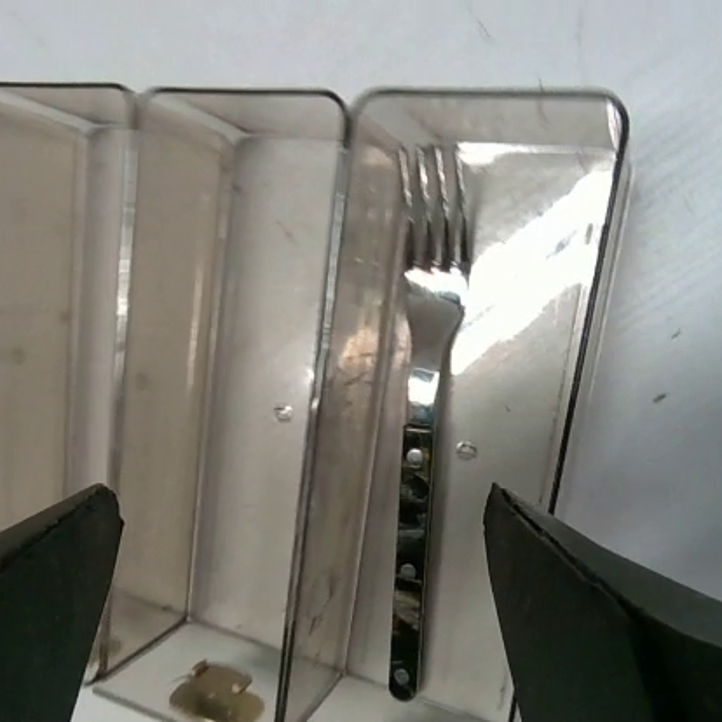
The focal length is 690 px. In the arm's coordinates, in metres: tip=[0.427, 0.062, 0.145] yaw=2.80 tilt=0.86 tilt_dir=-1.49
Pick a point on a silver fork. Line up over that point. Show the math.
Silver fork: pixel (417, 419)
Going straight down, the gripper lands at: (454, 437)
Gap right in the image ≈ -0.013 m
Gap up in the image ≈ 0.006 m
Image right, in the arm's axes = (cos(yaw), sin(yaw)) = (cos(2.80), sin(2.80)) = (-0.942, 0.335)
Image up, in the arm's axes = (-sin(yaw), cos(yaw)) = (-0.335, -0.942)
Move = gap right × image right + gap up × image up = -0.013 × (-0.942, 0.335) + 0.006 × (-0.335, -0.942) = (0.010, -0.010) m
Goal = tip + move = (0.427, 0.062) + (0.010, -0.010) = (0.437, 0.052) m
Length of the move = √(0.010² + (-0.010)²) = 0.014 m
Already lined up (within 0.02 m)? 0.014 < 0.02, so yes
